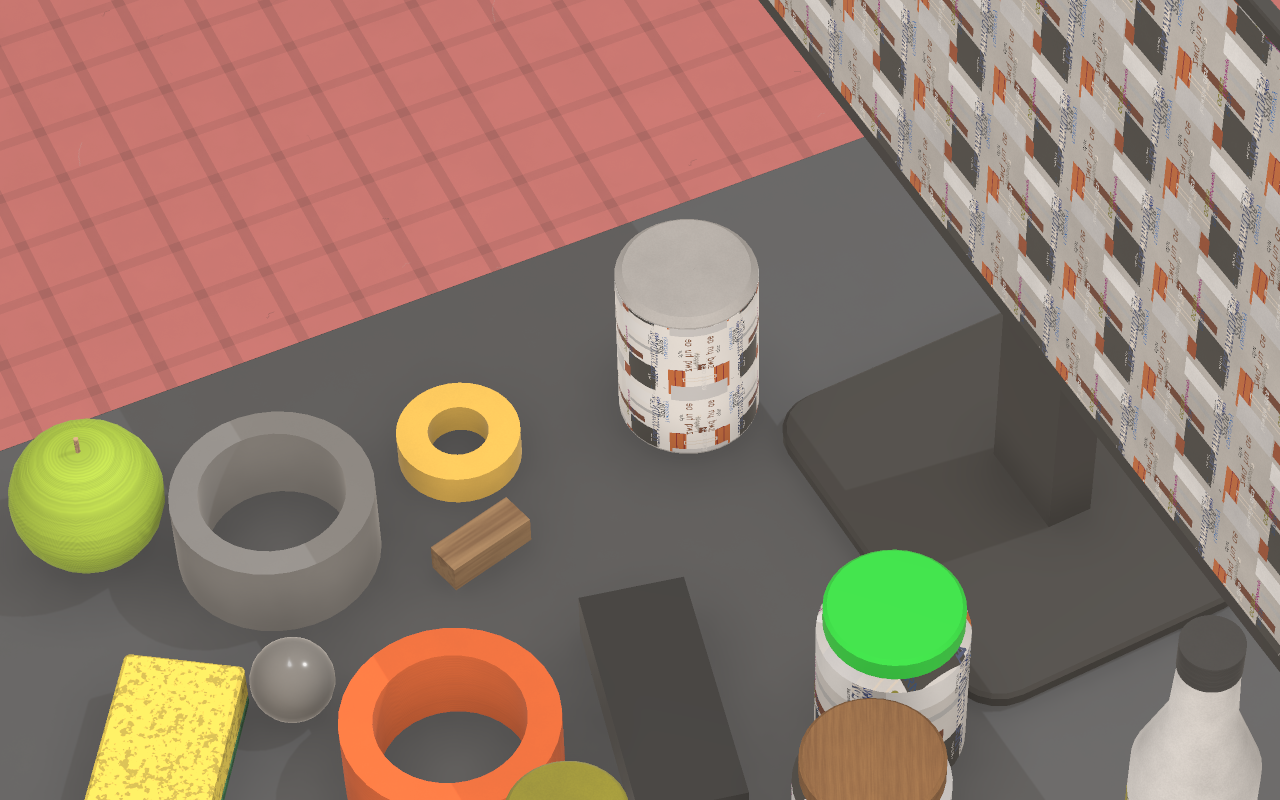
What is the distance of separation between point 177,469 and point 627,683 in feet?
0.860

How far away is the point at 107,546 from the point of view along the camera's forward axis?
2.189 m

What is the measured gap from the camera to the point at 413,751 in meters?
2.156

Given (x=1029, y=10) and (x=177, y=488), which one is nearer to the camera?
(x=1029, y=10)

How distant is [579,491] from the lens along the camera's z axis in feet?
7.408

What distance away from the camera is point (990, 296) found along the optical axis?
214.8cm

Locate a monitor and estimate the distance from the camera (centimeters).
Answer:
(1103, 305), 202.3 centimeters

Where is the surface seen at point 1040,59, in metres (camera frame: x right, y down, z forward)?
(0.183, -0.156, 1.979)

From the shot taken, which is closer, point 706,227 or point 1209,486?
point 1209,486

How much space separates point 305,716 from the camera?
2149mm

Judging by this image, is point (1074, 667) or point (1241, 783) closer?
point (1241, 783)

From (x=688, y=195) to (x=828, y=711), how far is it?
1.214 metres

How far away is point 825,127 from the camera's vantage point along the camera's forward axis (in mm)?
3262

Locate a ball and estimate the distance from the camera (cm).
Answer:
(292, 679), 213.8 cm

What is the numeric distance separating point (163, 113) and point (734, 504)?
1.146 meters

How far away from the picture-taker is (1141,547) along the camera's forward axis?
87.19 inches

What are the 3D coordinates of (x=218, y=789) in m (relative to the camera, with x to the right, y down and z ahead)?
(-0.207, 0.191, 2.122)

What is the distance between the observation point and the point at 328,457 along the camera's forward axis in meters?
2.221

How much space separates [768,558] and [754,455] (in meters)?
0.068
